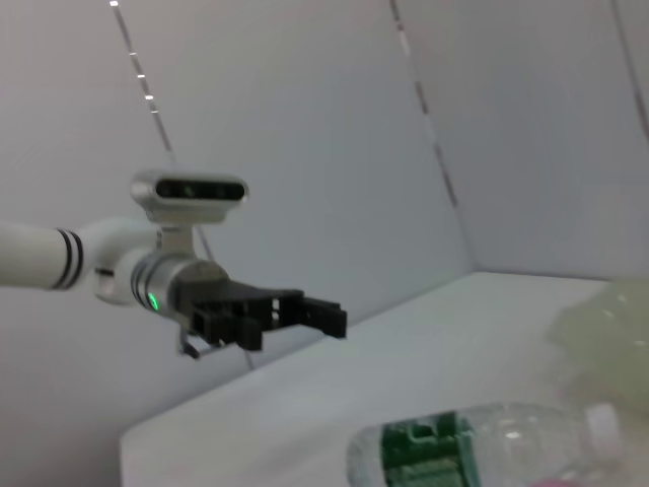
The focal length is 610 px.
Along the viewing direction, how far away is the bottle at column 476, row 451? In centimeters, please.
About 38.8 cm.
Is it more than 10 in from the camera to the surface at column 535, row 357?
Yes.
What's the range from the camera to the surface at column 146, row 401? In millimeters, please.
About 890 mm.
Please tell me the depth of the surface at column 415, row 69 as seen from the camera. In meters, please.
About 0.978 m.
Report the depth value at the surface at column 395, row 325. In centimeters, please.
About 90.2 cm.
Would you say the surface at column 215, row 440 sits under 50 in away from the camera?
Yes.
